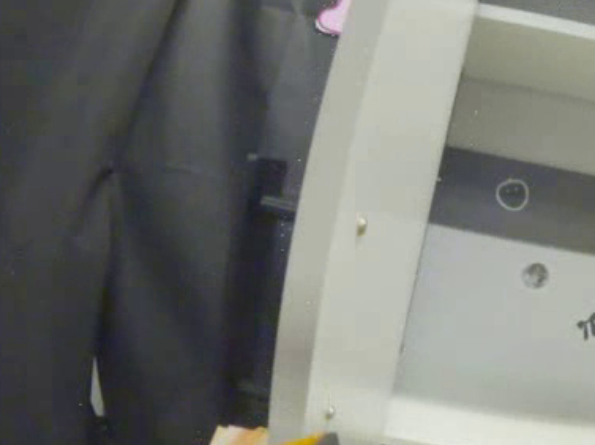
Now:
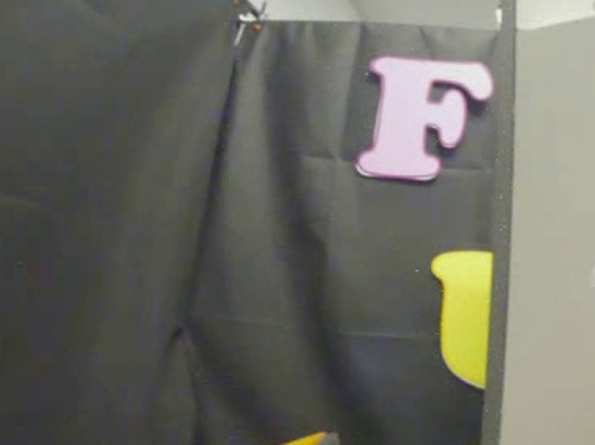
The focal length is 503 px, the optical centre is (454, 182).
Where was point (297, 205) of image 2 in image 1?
[248, 56]
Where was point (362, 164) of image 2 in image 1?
[321, 20]
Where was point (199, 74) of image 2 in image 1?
out of view
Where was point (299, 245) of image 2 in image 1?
[241, 96]
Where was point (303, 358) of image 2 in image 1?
[224, 213]
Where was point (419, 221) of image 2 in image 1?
hidden
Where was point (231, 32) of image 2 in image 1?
out of view
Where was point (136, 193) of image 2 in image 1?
[89, 30]
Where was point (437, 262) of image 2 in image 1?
hidden
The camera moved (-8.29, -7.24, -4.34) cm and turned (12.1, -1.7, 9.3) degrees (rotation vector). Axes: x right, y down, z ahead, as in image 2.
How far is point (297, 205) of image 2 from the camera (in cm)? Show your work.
In image 1: (248, 56)
Lens distortion: too large to triangulate
Depth by eye ~ 100.7 cm
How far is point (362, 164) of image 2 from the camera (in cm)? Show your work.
In image 1: (321, 20)
Lens distortion: too large to triangulate
Depth by eye ~ 106.5 cm
